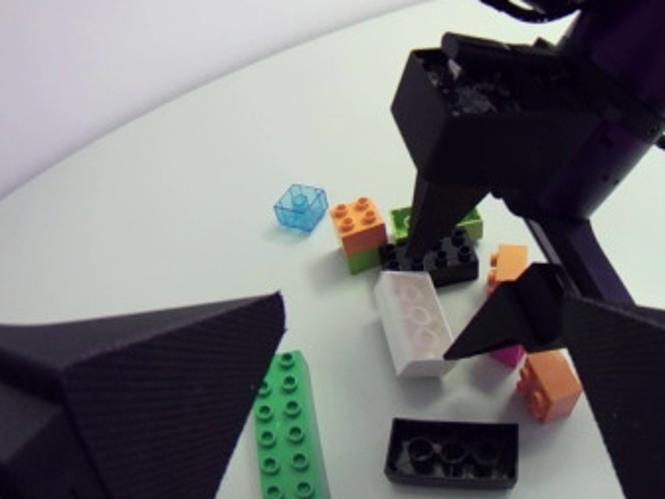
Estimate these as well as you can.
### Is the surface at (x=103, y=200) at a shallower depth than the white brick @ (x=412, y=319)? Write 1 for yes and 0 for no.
0

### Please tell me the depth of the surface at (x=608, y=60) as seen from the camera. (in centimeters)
The surface at (x=608, y=60) sits about 12.2 cm away.

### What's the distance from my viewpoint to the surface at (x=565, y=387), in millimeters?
I'd estimate 196 mm.

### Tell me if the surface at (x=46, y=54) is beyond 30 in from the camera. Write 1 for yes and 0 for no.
0

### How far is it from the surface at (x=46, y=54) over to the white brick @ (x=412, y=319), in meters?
About 0.599 m apart.

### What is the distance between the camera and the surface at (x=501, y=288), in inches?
Roughly 6.5 in.

